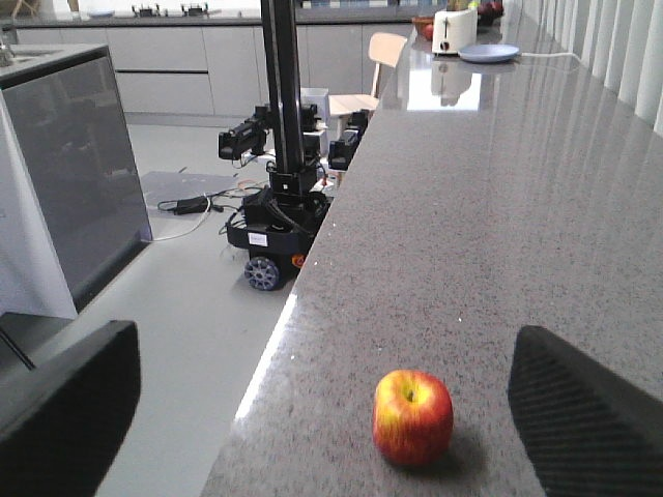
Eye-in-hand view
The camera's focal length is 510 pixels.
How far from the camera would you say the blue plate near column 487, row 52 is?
About 204.1 cm.

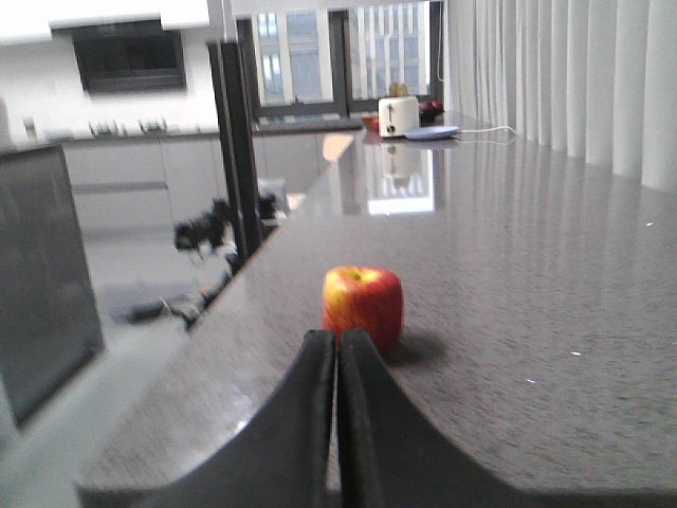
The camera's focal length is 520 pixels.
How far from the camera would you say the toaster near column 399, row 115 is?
About 224.6 cm.

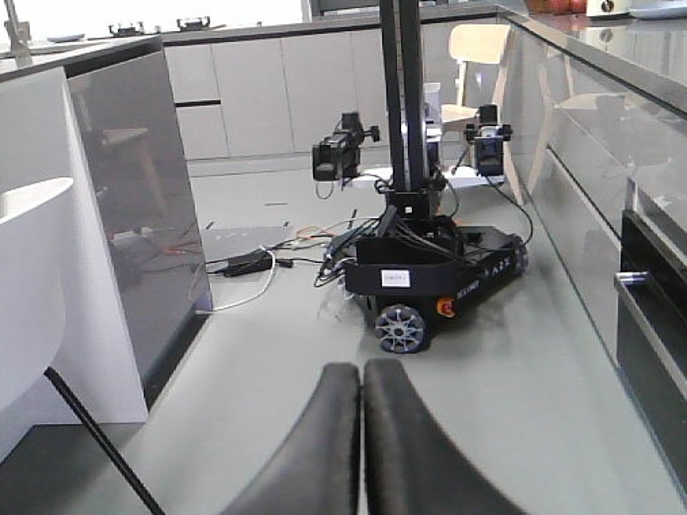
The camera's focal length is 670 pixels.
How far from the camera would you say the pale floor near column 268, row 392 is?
About 187.8 cm.

